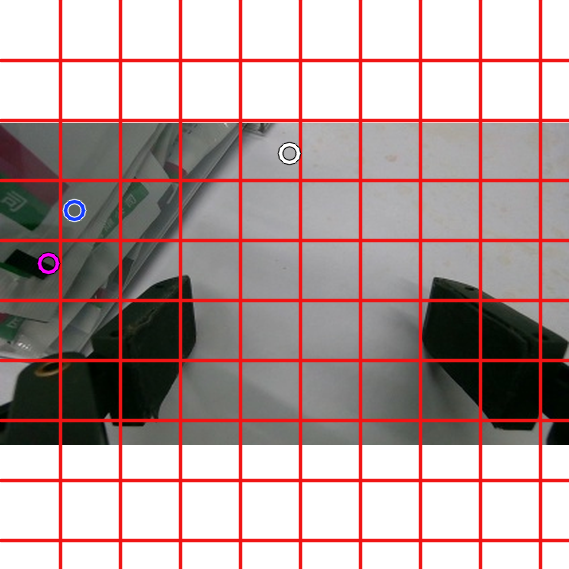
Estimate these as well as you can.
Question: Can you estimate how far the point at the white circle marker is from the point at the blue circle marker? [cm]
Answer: 10.1cm

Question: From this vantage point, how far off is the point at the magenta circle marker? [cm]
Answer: Roughly 7.3cm from the viewpoint.

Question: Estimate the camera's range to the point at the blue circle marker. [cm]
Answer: Roughly 7.4cm from the viewpoint.

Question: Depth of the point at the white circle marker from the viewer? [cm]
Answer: It's 14.4cm away.

